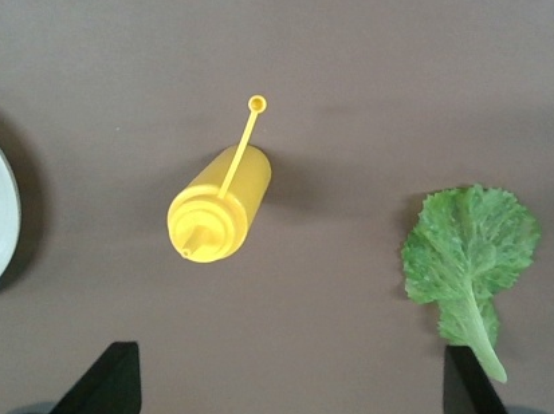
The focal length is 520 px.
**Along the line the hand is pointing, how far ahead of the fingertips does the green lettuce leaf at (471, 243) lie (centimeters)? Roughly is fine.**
About 27 centimeters along the axis.

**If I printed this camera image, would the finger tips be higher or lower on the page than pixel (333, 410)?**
In the camera image, the finger tips appear higher than pixel (333, 410).

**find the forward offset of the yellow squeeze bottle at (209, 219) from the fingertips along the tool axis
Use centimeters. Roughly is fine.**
13 centimeters.

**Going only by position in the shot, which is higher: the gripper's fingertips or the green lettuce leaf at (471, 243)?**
In the shot, the green lettuce leaf at (471, 243) appears higher than the gripper's fingertips.

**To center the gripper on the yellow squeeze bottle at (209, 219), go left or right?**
Confirmed: left.

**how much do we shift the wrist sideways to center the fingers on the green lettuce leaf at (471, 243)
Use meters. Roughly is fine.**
That's 0.13 meters to the right.

